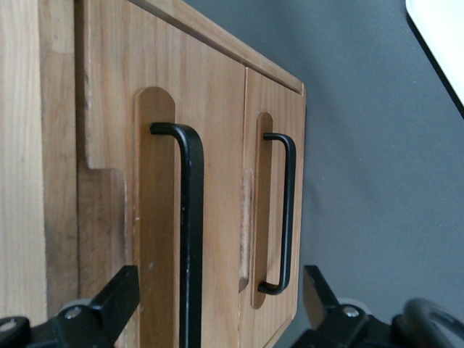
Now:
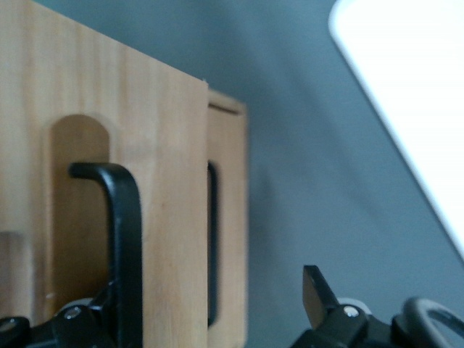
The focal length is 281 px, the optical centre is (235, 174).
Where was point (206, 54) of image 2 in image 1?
[266, 33]
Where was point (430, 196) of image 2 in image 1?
out of view
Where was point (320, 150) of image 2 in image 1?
[386, 130]
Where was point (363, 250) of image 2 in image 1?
[427, 230]
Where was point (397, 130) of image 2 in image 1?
out of view
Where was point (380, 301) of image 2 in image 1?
[443, 280]
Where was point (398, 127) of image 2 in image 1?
out of view
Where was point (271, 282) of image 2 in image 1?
[326, 259]
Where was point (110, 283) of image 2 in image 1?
on the gripper
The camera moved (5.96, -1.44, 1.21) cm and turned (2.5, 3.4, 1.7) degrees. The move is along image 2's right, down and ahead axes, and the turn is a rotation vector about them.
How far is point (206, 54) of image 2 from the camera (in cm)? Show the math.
In image 1: (266, 33)
Lens distortion: small
Corrected for the turn = (266, 33) rotated by (-2.5, -3.4, -1.7) degrees = (245, 48)
Disparity in x = 245 - 206 = 39 px
Pixels from centre = 245 - 235 = 10 px
Depth = (focal length * move right - pixels from centre * move ahead) / disparity = (281 * 5.96 - 10 * 1.21) / 39 = (1674.76 - 12.1) / 39 = 1662.66 / 39 = 42.6 cm
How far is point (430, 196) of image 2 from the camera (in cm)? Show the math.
In image 1: out of view, so can't triangulate
Estimated depth ≈ 29.0 cm
